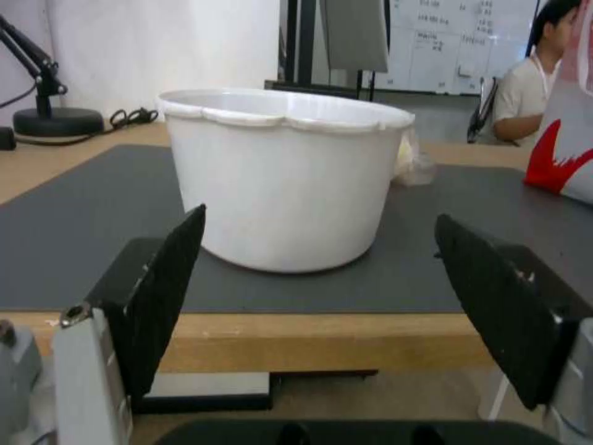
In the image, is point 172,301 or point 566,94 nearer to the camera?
point 172,301

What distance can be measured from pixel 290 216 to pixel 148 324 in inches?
5.72

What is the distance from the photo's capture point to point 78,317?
0.073m

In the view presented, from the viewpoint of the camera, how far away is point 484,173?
1.874 ft

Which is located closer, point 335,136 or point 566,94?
point 335,136

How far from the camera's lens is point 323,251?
0.244 m

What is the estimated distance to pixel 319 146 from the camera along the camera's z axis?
0.204 meters

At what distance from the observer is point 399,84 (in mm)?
2847

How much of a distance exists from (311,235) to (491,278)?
0.148m

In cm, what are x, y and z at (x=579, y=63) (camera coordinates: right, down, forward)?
(40.7, -17.2, 43.0)

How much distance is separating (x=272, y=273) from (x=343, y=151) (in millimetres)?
93

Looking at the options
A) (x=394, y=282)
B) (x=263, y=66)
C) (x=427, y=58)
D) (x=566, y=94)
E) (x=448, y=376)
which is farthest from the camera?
(x=427, y=58)

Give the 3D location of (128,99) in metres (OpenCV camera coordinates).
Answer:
(-0.426, -0.236, 0.759)

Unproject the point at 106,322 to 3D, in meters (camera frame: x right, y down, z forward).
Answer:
(-0.048, 0.019, 0.075)

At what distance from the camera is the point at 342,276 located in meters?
0.250

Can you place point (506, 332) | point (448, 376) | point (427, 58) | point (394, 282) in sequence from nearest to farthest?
1. point (506, 332)
2. point (394, 282)
3. point (448, 376)
4. point (427, 58)

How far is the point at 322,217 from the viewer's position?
9.06 inches

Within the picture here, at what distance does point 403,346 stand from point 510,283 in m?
0.126

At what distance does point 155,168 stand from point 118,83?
0.433 m

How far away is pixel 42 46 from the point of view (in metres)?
0.679

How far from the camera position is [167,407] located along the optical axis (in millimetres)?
1054

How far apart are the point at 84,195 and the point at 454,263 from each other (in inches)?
15.15

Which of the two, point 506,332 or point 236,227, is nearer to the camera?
point 506,332
